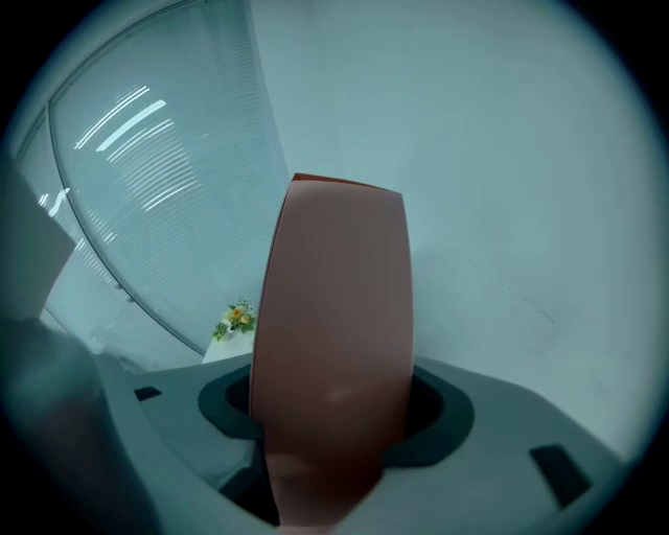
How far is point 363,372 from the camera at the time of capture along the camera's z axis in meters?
0.062

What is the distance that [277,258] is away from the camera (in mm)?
65

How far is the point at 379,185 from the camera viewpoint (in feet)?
1.756

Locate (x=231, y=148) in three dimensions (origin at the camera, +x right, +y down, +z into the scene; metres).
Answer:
(-0.424, -0.498, 0.483)

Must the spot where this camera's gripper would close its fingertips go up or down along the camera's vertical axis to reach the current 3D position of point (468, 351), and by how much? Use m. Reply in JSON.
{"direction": "down", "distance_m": 0.231}

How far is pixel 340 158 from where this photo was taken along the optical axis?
66.5 centimetres

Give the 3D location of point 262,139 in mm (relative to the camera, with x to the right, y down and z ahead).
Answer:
(-301, -549, 516)

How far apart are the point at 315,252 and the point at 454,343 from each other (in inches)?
26.12

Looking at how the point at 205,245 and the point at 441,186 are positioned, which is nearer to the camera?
the point at 441,186

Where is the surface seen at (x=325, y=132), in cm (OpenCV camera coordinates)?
(-3.9, -61.8, 57.4)

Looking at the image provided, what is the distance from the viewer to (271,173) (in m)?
0.612

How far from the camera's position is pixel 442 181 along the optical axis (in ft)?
1.042

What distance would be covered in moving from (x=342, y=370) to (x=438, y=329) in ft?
2.129

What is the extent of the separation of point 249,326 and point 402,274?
77.3 centimetres

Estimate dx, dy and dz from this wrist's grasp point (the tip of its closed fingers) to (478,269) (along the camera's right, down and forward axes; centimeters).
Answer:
(37.5, -5.4, 21.2)

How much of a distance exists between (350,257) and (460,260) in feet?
1.459

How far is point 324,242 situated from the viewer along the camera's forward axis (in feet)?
0.237

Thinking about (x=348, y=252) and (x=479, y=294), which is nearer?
(x=348, y=252)

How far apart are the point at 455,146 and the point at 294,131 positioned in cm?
61.0

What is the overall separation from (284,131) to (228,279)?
791 mm

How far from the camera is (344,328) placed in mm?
65

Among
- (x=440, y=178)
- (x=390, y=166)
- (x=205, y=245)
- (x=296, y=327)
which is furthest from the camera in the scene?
(x=205, y=245)

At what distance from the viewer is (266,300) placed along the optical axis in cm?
6.2

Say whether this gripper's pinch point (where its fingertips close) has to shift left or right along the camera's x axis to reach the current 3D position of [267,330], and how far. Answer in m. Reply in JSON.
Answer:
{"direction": "left", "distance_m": 0.021}

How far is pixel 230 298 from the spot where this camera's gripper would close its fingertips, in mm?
974

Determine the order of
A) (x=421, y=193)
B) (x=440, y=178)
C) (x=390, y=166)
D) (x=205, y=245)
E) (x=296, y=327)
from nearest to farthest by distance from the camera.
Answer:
(x=296, y=327), (x=440, y=178), (x=421, y=193), (x=390, y=166), (x=205, y=245)

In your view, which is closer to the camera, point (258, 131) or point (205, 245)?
point (258, 131)
